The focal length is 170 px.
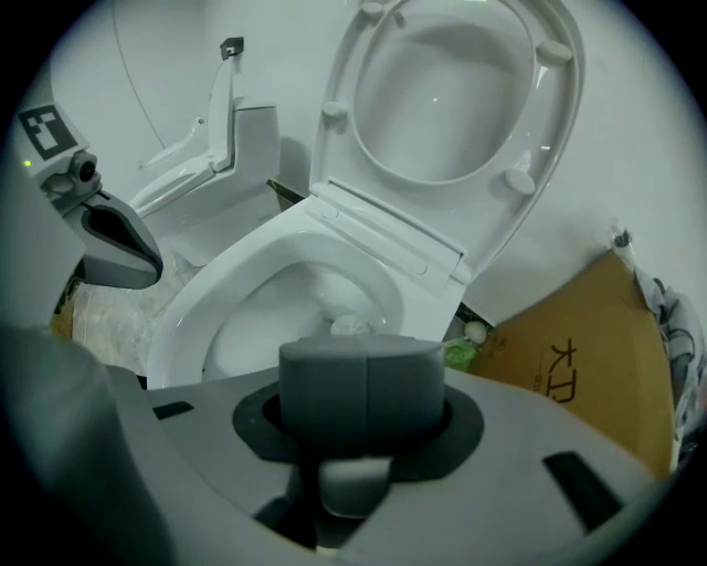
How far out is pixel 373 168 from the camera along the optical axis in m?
0.25

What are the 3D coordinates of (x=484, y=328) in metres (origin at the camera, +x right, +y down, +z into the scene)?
(0.578, 0.227, 0.632)

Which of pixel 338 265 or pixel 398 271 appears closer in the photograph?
pixel 398 271

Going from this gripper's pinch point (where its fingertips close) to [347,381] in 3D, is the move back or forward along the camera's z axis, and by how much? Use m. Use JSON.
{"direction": "back", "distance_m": 0.057}

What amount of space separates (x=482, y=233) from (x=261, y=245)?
36.2cm

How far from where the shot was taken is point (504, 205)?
173 mm

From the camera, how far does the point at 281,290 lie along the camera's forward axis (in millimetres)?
351

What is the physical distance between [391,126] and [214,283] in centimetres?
39.1

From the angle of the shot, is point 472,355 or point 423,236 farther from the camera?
point 472,355

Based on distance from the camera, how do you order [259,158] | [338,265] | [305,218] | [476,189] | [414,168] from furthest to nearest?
[259,158] → [338,265] → [305,218] → [414,168] → [476,189]

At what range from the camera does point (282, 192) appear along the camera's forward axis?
1046 mm

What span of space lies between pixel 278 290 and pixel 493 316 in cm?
83.1

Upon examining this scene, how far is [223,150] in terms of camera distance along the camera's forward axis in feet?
1.48

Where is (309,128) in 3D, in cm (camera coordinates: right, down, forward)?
(-21.5, -68.8, 59.5)

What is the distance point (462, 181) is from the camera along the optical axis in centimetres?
18.0

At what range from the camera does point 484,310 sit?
62.5 cm

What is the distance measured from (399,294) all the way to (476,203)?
17.8 centimetres

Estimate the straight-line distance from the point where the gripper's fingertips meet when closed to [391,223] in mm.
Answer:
244

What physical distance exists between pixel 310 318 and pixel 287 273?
0.15m

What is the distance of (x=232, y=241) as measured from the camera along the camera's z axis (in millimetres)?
729

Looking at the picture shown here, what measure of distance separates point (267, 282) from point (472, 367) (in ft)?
2.62

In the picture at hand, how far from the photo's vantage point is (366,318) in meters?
0.38

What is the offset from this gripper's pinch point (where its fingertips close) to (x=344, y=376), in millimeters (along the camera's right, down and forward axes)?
(3, -21, -57)

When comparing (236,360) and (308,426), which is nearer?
(308,426)

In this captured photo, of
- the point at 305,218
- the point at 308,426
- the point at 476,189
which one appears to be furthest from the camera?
the point at 305,218

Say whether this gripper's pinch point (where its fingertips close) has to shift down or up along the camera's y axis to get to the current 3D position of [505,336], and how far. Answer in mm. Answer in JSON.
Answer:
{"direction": "down", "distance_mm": 172}

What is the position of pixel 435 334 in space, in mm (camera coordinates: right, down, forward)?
(112, 79, 218)
